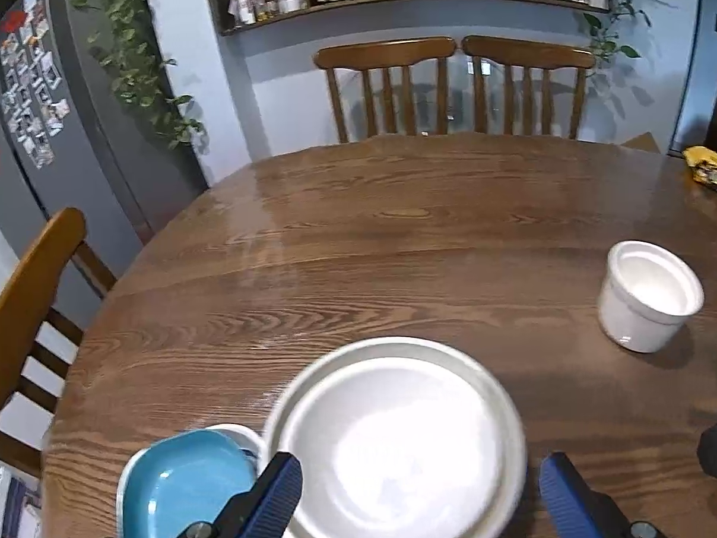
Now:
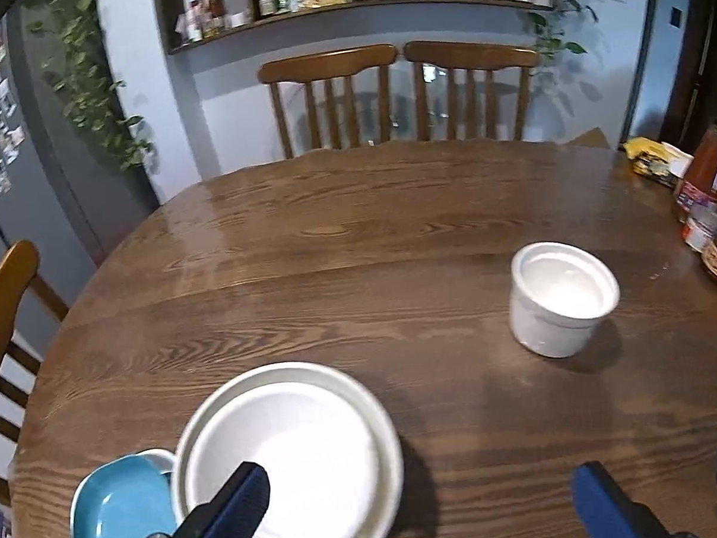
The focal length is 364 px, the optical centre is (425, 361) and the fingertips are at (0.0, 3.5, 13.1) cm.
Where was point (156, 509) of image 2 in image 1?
[227, 489]
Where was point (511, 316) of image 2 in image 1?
[600, 309]
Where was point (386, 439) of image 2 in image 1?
[508, 418]
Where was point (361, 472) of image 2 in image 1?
[476, 452]
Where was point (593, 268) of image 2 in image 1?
[676, 269]
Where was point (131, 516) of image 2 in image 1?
[192, 496]
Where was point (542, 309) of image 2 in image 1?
[638, 303]
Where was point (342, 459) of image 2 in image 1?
[456, 439]
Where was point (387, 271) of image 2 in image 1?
[473, 256]
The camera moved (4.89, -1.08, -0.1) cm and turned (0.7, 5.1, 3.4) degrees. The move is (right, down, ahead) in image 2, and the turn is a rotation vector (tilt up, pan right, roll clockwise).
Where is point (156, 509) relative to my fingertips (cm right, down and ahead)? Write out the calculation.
Same point in image 1: (227, 489)
Lens distortion: too large to triangulate
Depth by eye ≈ 19.6 cm
Right of the camera ≈ -19.7 cm
Down from the camera ≈ 10.8 cm
From the fingertips = (right, down, depth) − fingertips = (-19.7, 10.8, 19.6) − (0.0, 3.5, 13.1) = (-19.7, 7.3, 6.5) cm
Between the fingers? no
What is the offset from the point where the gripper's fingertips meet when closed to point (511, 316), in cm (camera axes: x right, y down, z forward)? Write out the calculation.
Same point in image 1: (600, 309)
Lens distortion: too large to triangulate
Depth by eye ≈ 29.3 cm
Right of the camera ≈ 7.1 cm
Down from the camera ≈ -3.8 cm
From the fingertips = (right, down, depth) − fingertips = (7.1, -3.8, 29.3) − (0.0, 3.5, 13.1) = (7.1, -7.3, 16.2) cm
Between the fingers? no
